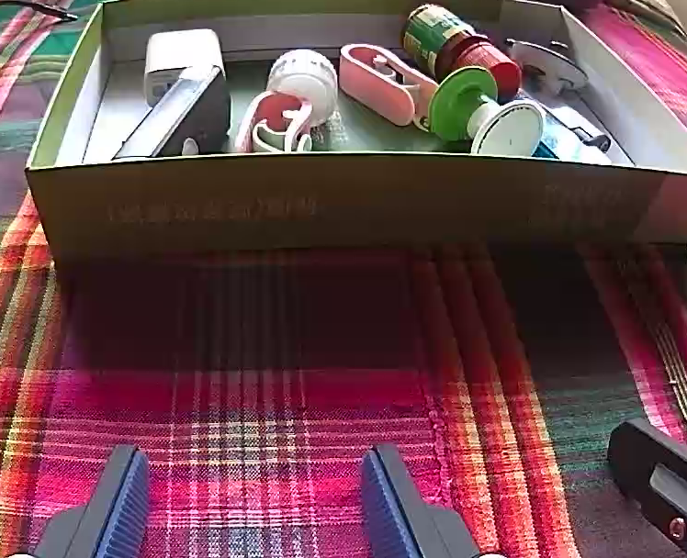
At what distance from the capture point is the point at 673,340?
0.548ft

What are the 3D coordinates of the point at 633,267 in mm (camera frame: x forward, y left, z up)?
(188, -107, 6)

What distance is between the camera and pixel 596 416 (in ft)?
0.473

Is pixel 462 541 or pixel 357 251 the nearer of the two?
pixel 462 541

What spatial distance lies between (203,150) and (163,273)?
50mm

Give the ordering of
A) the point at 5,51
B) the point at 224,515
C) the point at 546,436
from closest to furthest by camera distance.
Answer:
the point at 224,515 < the point at 546,436 < the point at 5,51

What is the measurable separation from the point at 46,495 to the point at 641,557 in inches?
5.77

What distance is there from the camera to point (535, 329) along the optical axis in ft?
0.535

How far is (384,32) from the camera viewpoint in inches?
10.52

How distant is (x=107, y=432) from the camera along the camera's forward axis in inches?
4.88

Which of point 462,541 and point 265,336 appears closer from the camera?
point 462,541

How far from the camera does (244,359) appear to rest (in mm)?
144

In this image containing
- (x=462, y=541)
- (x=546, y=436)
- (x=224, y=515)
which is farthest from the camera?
(x=546, y=436)

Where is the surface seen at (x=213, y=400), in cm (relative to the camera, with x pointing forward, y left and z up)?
(13.4, 3.2, -3.0)

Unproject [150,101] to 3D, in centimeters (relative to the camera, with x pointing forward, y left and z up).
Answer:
(21.5, 7.7, 7.4)

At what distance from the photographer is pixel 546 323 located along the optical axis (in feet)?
0.541

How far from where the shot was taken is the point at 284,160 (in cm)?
14.7

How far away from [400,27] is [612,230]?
14.9 cm

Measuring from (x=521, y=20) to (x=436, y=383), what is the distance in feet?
0.727

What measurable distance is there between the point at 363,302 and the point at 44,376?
9.1cm

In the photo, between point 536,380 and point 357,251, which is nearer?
point 536,380

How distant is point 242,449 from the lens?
0.126 meters
